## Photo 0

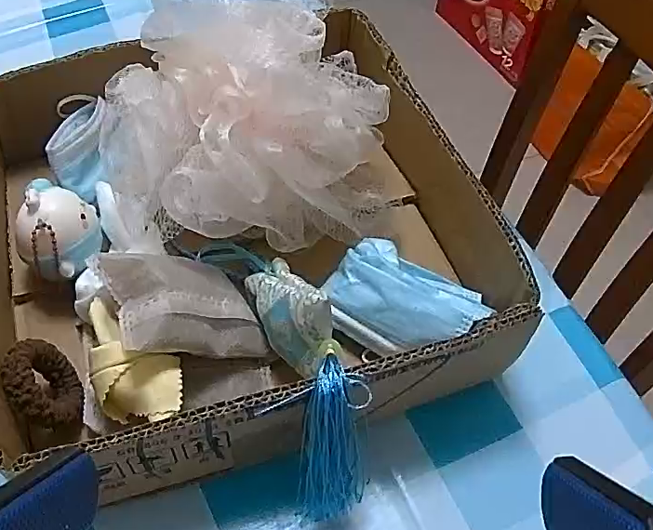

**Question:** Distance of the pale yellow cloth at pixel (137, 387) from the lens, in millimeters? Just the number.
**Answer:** 294

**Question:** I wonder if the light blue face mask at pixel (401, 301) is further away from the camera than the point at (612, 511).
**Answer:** Yes

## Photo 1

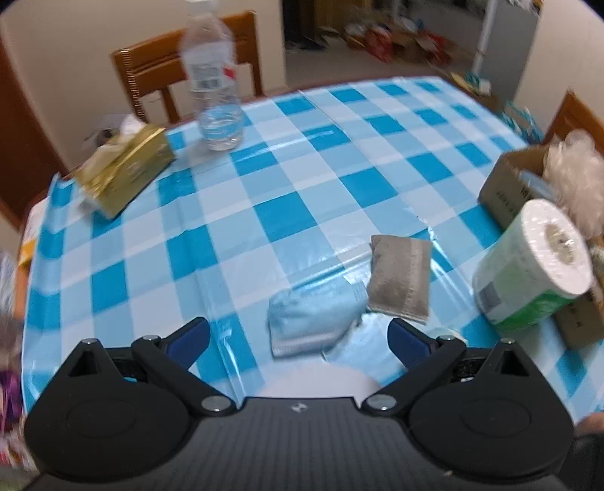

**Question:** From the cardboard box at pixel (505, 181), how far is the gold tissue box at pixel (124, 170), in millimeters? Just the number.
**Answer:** 475

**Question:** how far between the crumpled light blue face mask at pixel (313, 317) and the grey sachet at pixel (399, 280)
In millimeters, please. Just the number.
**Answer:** 90

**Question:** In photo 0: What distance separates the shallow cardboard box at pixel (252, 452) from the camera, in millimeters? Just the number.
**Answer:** 307

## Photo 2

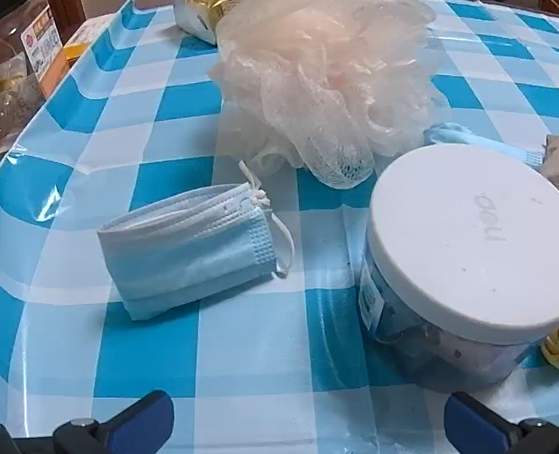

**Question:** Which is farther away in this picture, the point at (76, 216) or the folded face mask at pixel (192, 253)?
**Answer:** point at (76, 216)

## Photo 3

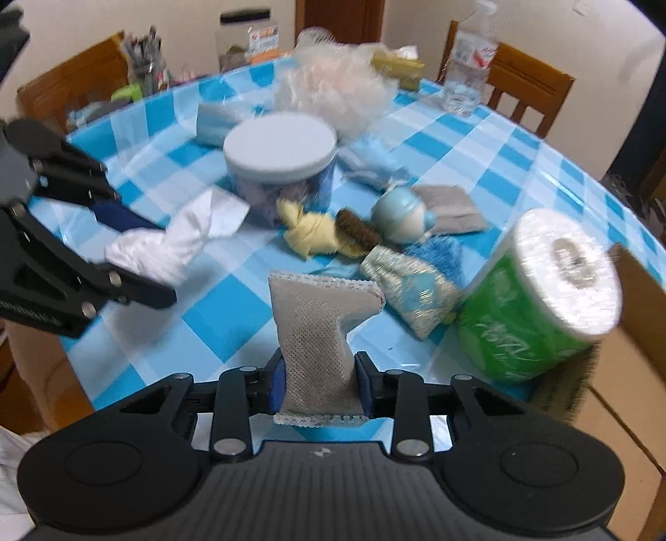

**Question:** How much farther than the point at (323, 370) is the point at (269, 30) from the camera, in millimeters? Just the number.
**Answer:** 279

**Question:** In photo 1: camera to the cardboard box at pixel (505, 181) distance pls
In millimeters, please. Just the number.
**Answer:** 263

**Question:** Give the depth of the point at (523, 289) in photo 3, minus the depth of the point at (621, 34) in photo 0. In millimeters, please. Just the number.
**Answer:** -488

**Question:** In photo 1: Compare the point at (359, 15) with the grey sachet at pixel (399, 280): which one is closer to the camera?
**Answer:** grey sachet at pixel (399, 280)

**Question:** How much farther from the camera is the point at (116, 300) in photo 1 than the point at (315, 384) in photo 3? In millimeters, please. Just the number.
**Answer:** 129

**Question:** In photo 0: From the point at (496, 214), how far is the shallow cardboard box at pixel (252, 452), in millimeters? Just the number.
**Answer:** 166

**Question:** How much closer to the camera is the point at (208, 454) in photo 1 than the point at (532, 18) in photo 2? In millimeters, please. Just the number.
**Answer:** 459

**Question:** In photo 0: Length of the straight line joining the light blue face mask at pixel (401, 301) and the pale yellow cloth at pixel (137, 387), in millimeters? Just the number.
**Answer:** 131

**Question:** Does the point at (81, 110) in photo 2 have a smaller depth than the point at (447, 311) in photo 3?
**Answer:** No

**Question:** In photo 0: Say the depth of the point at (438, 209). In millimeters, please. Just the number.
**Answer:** 394

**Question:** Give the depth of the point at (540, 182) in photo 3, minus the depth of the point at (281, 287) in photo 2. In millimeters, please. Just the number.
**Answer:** 135

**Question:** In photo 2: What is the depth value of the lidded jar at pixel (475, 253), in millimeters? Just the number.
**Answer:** 150

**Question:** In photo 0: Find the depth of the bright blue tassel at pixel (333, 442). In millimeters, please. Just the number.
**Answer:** 276

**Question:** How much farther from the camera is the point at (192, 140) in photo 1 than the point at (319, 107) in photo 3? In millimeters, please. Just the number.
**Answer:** 104

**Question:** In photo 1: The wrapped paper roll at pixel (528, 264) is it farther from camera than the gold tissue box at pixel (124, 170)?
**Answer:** No

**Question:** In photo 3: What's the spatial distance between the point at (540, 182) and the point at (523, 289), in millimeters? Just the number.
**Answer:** 339

